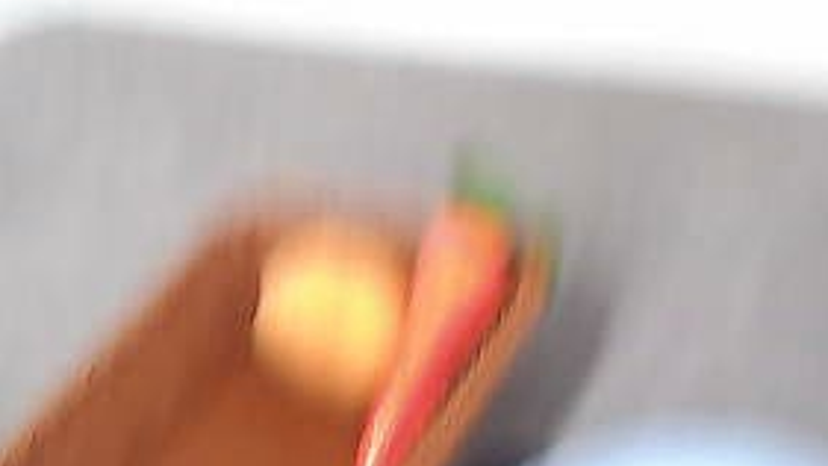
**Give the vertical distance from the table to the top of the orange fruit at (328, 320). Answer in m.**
Approx. 0.07m.

